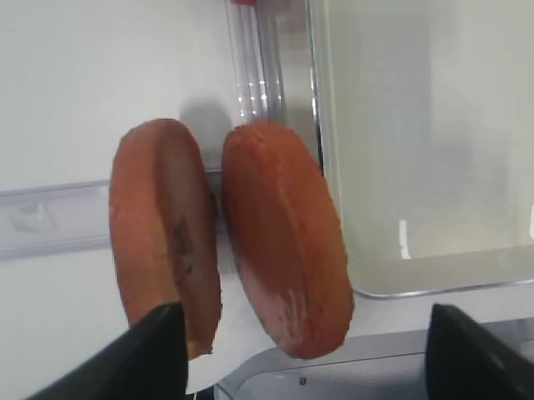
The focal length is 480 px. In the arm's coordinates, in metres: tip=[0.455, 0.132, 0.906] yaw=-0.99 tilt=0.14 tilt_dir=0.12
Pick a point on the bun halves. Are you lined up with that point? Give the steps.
Bun halves: pixel (284, 240)
Where the gripper would land: (299, 271)
Gap right in the image ≈ -0.004 m
Gap up in the image ≈ 0.008 m
Image right, in the arm's axes = (cos(yaw), sin(yaw)) = (cos(-0.99), sin(-0.99)) = (0.549, -0.836)
Image up, in the arm's axes = (-sin(yaw), cos(yaw)) = (0.836, 0.549)
Move = gap right × image right + gap up × image up = -0.004 × (0.549, -0.836) + 0.008 × (0.836, 0.549) = (0.004, 0.008) m
Target = tip + move = (0.455, 0.132) + (0.004, 0.008) = (0.459, 0.140) m
Length of the move = √(0.004² + 0.008²) = 0.009 m
Lined up (within 0.02 m)? 0.009 < 0.02, so yes
